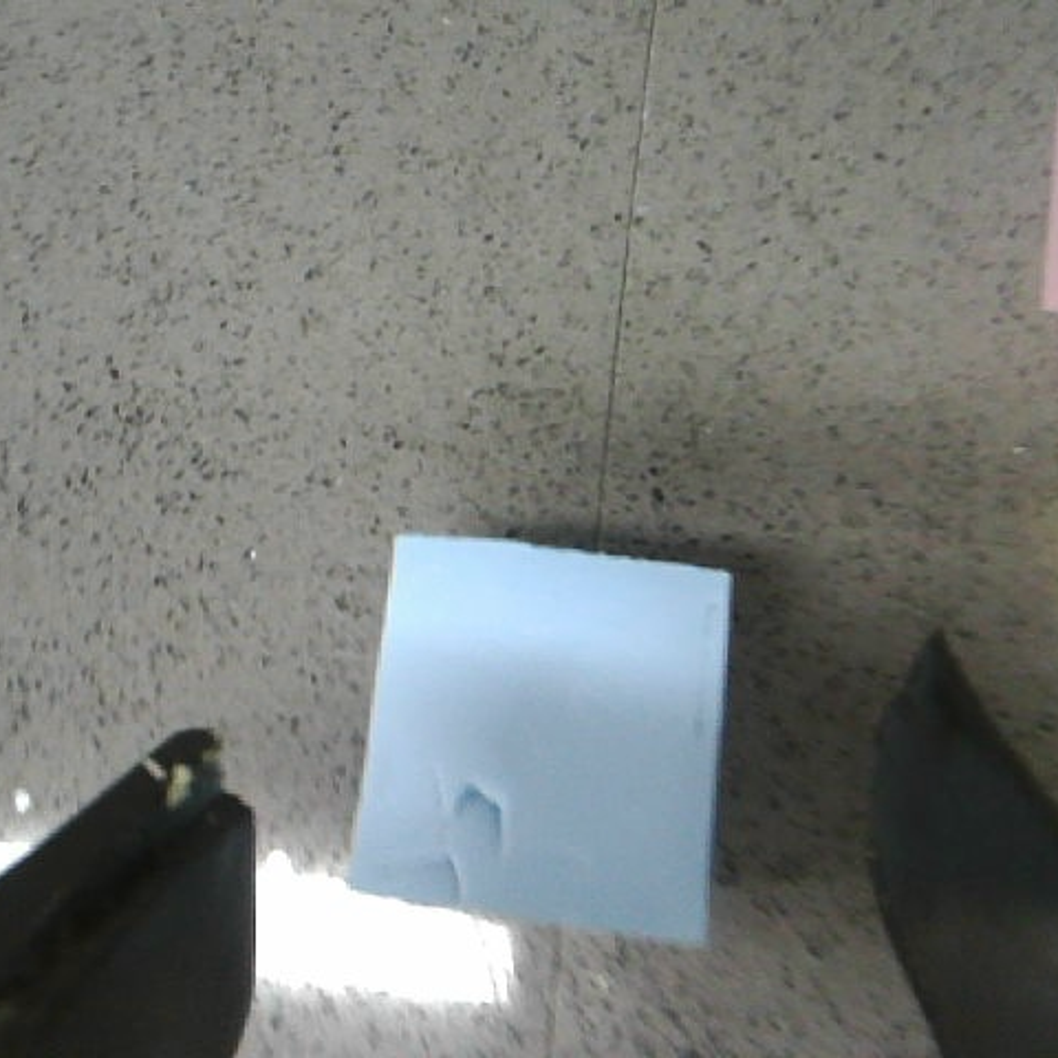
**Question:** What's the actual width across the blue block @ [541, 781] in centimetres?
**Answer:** 5.9

